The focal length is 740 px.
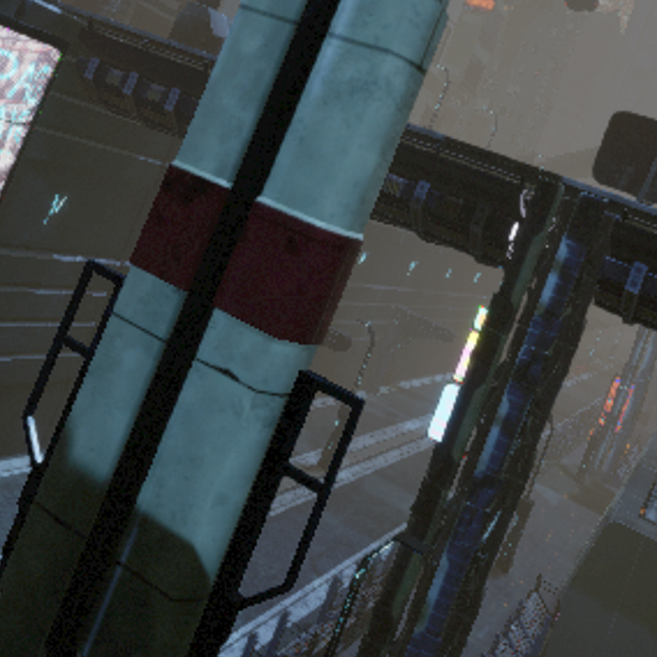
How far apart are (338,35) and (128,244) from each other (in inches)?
697

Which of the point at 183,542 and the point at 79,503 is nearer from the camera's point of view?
the point at 183,542

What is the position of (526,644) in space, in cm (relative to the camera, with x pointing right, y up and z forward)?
(570, -858, 2223)

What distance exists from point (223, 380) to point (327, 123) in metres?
2.62

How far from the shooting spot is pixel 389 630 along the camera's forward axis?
14808 millimetres

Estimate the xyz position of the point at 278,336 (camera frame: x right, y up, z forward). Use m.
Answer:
(-0.41, -0.02, 7.24)

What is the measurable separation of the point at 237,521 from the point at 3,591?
256 centimetres

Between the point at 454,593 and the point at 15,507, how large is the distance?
1238 centimetres

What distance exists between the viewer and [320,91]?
7.06m

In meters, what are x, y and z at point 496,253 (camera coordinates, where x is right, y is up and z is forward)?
(3.24, 1.46, 14.02)

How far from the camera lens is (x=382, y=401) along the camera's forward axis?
1656 inches

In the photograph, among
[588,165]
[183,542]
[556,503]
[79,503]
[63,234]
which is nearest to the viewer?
[183,542]

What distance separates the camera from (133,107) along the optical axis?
59.8 ft

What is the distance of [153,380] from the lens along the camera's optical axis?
7775 millimetres

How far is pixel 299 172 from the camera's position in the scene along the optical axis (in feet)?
23.5

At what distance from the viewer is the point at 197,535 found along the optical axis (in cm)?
767

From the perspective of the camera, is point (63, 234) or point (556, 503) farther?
point (556, 503)

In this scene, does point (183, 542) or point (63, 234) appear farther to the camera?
point (63, 234)

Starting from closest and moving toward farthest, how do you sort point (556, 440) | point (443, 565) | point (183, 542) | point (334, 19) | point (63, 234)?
point (334, 19), point (183, 542), point (443, 565), point (63, 234), point (556, 440)

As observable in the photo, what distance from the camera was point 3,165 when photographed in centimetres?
1915

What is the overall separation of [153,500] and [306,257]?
272 cm

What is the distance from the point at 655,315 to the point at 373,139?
7947 mm

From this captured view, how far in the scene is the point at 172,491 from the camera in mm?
7815
